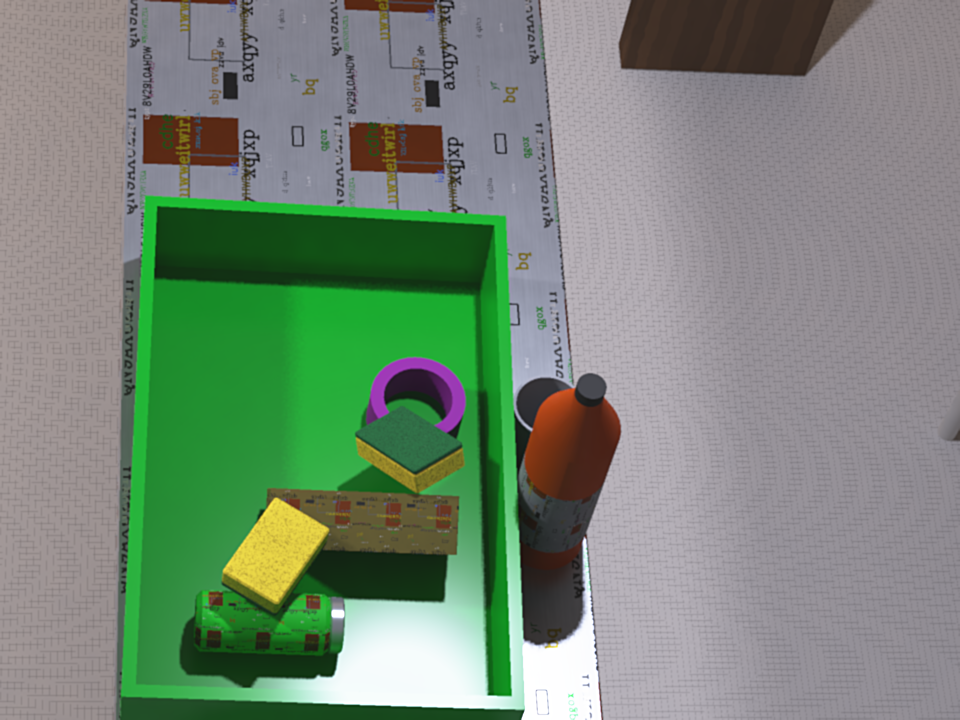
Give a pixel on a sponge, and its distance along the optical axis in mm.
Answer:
[410,449], 2812 mm

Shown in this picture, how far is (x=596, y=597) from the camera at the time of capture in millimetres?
3740

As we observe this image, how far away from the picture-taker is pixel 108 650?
3596mm

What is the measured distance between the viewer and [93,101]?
4.074 meters

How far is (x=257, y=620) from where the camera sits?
2.736 m

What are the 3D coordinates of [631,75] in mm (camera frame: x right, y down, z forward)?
(241, -452, 4245)

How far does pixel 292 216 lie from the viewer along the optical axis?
2946 mm

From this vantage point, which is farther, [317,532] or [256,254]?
[256,254]

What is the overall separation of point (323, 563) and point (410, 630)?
0.391 ft

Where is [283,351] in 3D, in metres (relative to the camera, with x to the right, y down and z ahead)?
(-0.219, -0.009, 2.983)

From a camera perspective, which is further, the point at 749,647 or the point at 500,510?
the point at 749,647

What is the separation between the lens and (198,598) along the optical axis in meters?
2.746

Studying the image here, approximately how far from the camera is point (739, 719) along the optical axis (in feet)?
12.042

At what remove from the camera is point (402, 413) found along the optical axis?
2.867 metres

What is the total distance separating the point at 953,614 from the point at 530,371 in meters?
1.059

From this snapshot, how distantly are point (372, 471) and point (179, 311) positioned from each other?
0.291 meters

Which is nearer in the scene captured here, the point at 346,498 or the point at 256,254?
the point at 346,498

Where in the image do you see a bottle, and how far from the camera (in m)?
(565,472), 2.709 m

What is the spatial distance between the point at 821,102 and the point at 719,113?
173 millimetres
